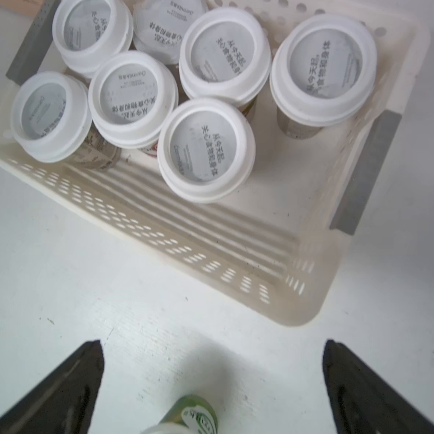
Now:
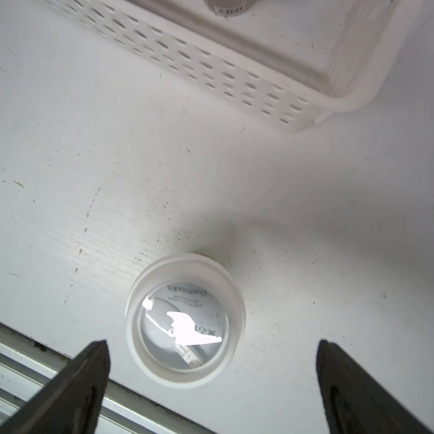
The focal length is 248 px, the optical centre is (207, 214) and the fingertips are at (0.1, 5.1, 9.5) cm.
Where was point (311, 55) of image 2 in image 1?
[287, 222]
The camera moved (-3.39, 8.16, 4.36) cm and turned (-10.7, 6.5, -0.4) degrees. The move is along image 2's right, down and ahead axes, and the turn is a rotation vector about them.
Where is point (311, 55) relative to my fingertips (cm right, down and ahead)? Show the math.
Same point in image 1: (287, 222)
Lens distortion: small, but non-square pixels can throw off triangulation
Estimated depth ≈ 19.8 cm
Right of the camera ≈ 8.3 cm
Down from the camera ≈ -11.9 cm
From the fingertips = (right, down, depth) − fingertips = (8.3, -11.9, 19.8) − (0.1, 5.1, 9.5) = (8.2, -17.0, 10.3) cm
Would the fingertips close on that exact spot? no
